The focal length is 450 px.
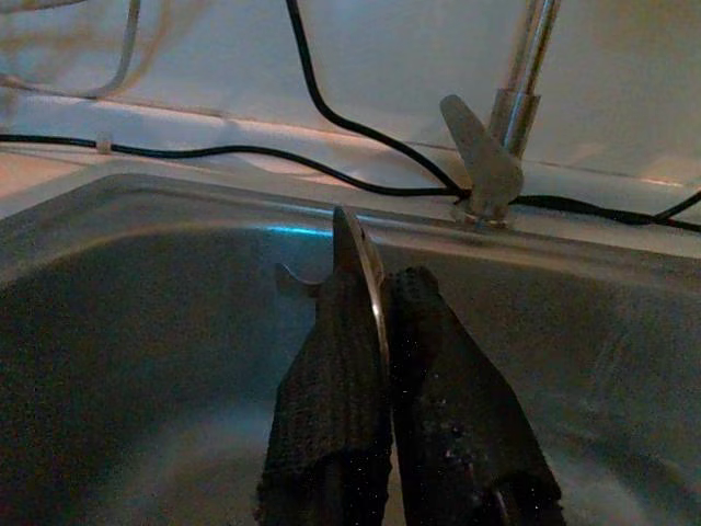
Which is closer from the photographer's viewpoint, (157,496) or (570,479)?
(157,496)

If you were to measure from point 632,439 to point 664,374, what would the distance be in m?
0.06

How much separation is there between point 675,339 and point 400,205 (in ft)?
0.65

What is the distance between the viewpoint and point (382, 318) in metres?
0.08

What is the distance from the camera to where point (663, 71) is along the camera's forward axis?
1.014 feet

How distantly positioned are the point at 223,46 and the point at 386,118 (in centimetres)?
13.3

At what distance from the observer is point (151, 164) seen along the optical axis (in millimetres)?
326

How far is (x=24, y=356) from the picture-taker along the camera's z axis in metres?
0.20

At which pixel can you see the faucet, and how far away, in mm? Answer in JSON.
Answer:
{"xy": [505, 132], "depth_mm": 285}

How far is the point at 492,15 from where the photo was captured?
11.80 inches

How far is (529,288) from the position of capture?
0.917 ft

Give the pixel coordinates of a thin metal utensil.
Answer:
[359, 269]

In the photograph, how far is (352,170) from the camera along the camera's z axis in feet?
1.13

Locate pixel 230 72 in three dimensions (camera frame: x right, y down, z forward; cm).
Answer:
(-9.1, -14.2, 33.6)

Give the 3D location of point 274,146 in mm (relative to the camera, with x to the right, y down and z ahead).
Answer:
(-59, -89, 347)

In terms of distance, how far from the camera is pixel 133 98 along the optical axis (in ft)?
1.16

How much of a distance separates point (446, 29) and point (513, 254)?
6.50 inches

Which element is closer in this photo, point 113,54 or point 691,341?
point 691,341

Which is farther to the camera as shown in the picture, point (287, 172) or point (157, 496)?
point (287, 172)
